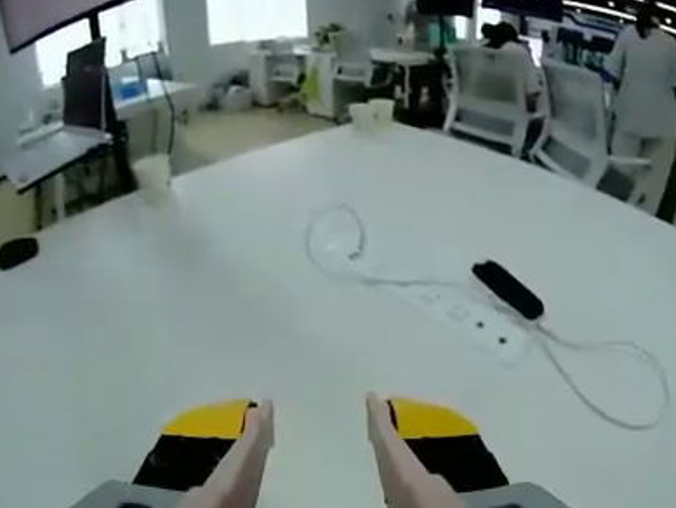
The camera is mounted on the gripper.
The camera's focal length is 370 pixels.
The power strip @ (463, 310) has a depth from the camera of 42 cm.
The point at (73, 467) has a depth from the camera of 24 cm.
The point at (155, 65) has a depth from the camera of 367 cm.
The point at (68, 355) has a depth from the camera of 34 cm.
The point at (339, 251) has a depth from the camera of 53 cm.
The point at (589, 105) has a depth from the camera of 116 cm.
